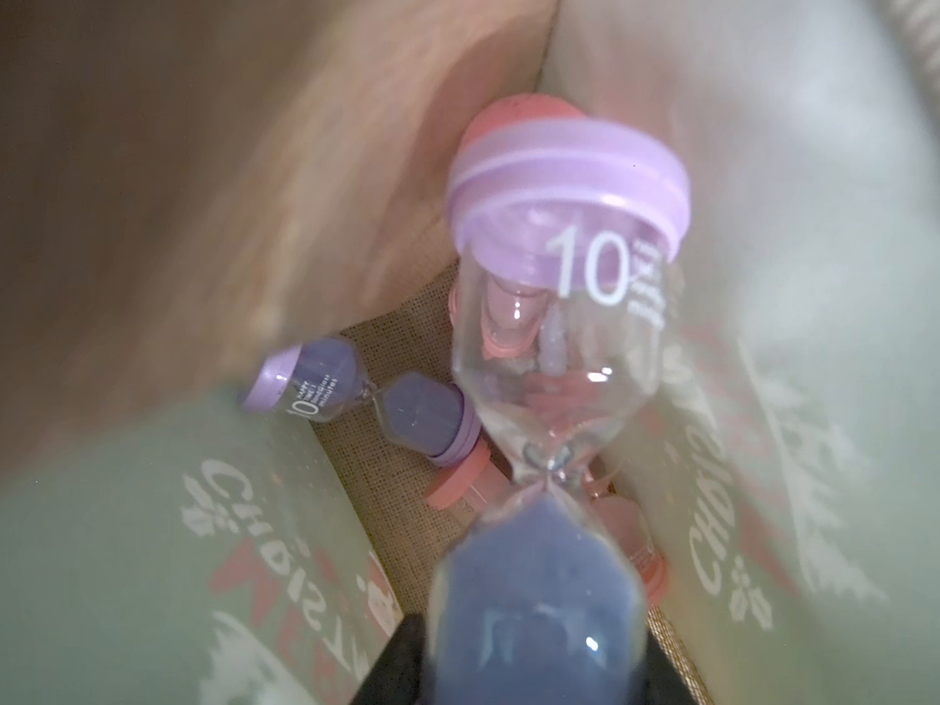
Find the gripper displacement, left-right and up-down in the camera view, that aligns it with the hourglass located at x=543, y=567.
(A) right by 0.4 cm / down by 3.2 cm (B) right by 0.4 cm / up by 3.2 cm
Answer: B
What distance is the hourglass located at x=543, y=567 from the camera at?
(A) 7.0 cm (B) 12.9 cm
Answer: A
